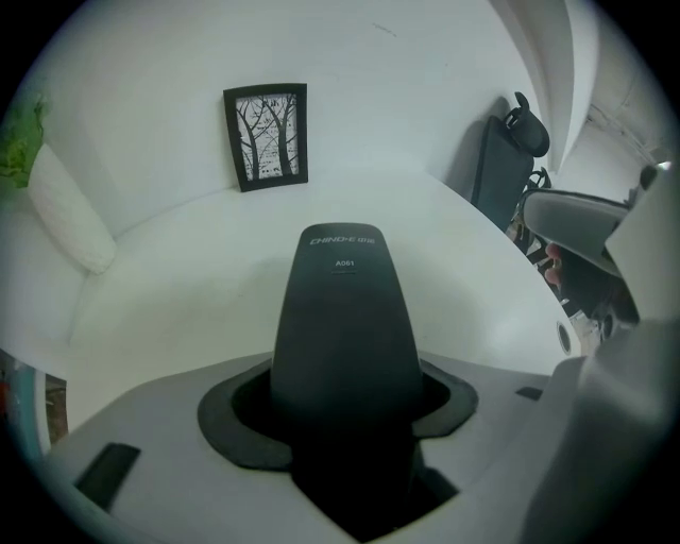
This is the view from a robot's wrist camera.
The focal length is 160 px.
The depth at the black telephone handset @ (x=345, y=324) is 7.3 centimetres.
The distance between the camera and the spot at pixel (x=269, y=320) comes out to 12.2 centimetres.
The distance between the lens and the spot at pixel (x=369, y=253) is 9.6 centimetres.
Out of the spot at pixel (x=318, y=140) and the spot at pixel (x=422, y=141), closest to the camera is the spot at pixel (x=318, y=140).
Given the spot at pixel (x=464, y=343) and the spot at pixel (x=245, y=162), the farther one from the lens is the spot at pixel (x=245, y=162).
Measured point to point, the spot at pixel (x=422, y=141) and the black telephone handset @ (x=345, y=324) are 45.5 centimetres apart.
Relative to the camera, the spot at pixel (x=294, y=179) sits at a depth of 23.8 centimetres.
